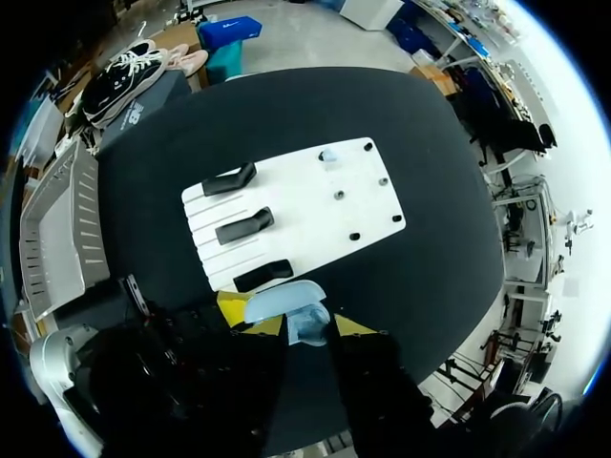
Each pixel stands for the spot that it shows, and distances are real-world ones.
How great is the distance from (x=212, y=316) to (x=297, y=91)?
1.128 feet

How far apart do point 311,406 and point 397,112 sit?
0.578 m

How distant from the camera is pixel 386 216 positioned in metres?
0.290

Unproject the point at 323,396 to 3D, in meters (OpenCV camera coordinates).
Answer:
(0.023, 0.267, 0.266)

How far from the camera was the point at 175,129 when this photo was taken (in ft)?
0.744

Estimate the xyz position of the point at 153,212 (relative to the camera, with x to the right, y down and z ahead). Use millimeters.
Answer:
(-220, -39, 219)

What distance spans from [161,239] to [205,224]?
0.073 metres

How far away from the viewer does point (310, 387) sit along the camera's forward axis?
0.261 metres

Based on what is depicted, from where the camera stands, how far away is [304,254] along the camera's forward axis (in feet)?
0.848

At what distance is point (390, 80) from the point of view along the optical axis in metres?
0.326

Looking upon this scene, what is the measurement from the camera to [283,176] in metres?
0.255

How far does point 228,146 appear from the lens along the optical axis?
0.246 m

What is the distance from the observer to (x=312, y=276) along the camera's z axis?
26.7 cm

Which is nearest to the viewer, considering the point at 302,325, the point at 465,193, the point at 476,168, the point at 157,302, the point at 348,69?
the point at 302,325

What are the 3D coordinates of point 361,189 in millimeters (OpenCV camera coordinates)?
(75, -73, 281)

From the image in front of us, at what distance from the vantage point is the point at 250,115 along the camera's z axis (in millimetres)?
255

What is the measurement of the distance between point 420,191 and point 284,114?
0.875 feet

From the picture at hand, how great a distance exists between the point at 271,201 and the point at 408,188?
0.230 metres

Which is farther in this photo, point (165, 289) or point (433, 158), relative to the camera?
point (433, 158)

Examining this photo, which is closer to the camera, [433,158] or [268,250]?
[268,250]

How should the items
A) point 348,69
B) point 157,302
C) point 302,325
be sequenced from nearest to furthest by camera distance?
1. point 302,325
2. point 157,302
3. point 348,69

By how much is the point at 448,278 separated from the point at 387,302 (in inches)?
6.46

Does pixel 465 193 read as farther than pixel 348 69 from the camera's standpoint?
Yes
